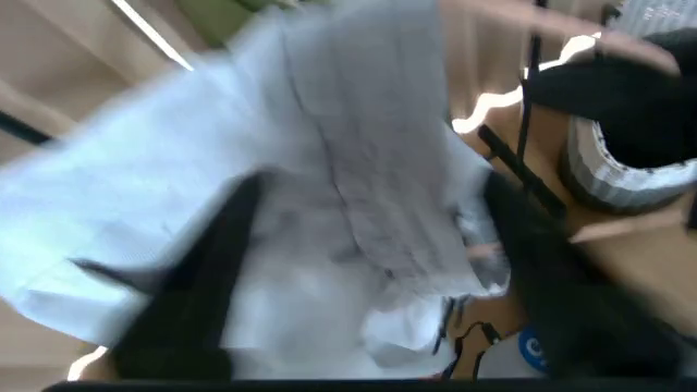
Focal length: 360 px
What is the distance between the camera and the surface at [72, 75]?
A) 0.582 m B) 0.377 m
A)
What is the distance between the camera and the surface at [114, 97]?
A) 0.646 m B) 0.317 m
A)
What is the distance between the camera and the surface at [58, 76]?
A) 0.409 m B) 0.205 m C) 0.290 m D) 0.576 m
D)
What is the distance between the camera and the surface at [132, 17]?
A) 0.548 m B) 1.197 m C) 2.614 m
A)
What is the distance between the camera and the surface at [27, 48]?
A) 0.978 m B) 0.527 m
B)
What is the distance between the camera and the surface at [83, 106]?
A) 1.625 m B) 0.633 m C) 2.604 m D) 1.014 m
B)
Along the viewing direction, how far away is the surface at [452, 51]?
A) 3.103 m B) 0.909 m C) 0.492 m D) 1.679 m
B)
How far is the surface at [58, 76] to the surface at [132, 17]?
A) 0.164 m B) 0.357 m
A)
